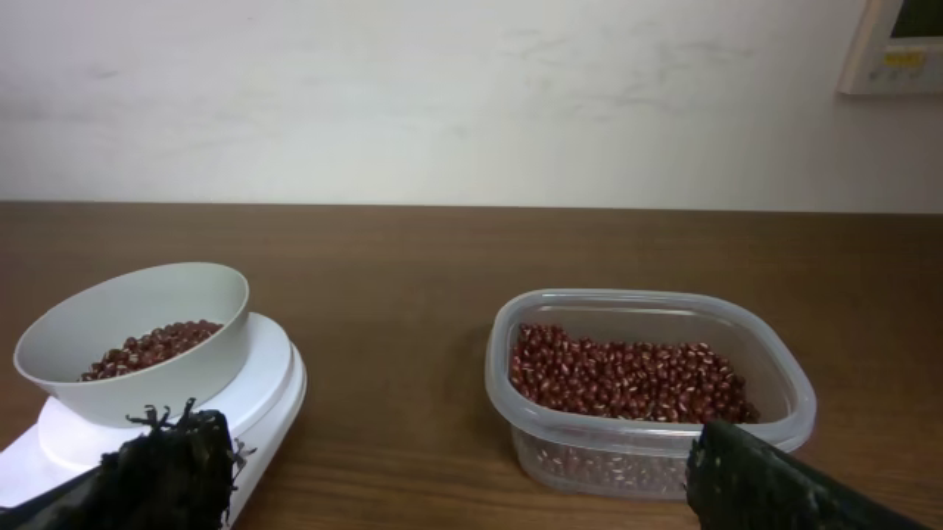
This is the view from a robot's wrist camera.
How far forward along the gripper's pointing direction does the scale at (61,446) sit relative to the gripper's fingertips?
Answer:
4.8 inches
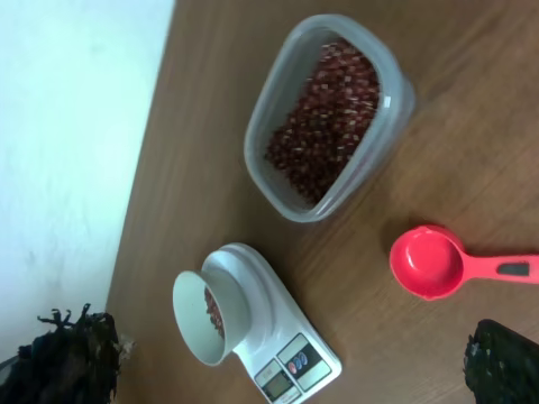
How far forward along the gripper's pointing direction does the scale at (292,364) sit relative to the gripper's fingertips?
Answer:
9.8 inches
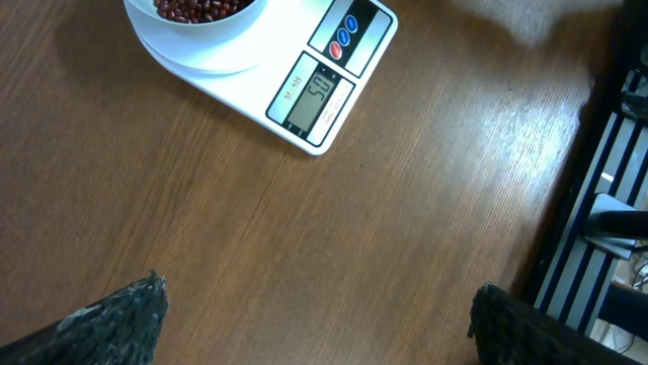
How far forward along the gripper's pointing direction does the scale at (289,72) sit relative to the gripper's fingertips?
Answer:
8.9 inches
